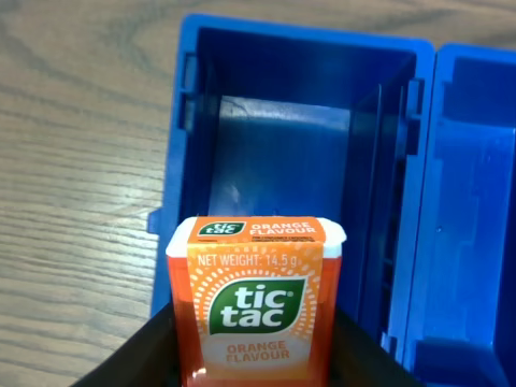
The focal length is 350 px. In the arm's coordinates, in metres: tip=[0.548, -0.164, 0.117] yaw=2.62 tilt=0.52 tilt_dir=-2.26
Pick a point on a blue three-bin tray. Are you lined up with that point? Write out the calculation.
Blue three-bin tray: at (192, 128)
Where the gripper would land: (248, 323)
Error right in the image: about -0.022 m
Error up in the image: about 0.065 m
Image right, in the arm's axes = (cos(yaw), sin(yaw)) = (cos(2.62), sin(2.62)) = (-0.867, 0.498)
Image up, in the arm's axes = (-sin(yaw), cos(yaw)) = (-0.498, -0.867)
Move = error right * image right + error up * image up = -0.022 * (-0.867, 0.498) + 0.065 * (-0.498, -0.867) = (-0.013, -0.067) m
Goal = tip + move = (0.548, -0.164) + (-0.013, -0.067) = (0.535, -0.231) m
Distance to move = sqrt((-0.013)^2 + (-0.067)^2) = 0.068 m
Lined up (within 0.02 m)? 0.068 >= 0.02, so no
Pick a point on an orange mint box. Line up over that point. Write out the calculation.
Orange mint box: at (258, 282)
Where the gripper would land: (248, 323)
Error right in the image: about 0.000 m
Error up in the image: about 0.017 m
Image right, in the arm's axes = (cos(yaw), sin(yaw)) = (cos(2.62), sin(2.62)) = (-0.867, 0.498)
Image up, in the arm's axes = (-sin(yaw), cos(yaw)) = (-0.498, -0.867)
Move = error right * image right + error up * image up = 0.000 * (-0.867, 0.498) + 0.017 * (-0.498, -0.867) = (-0.008, -0.015) m
Goal = tip + move = (0.548, -0.164) + (-0.008, -0.015) = (0.540, -0.179) m
Distance to move = sqrt((-0.008)^2 + (-0.015)^2) = 0.017 m
Lined up before the move (within 0.02 m)? 0.017 < 0.02, so yes
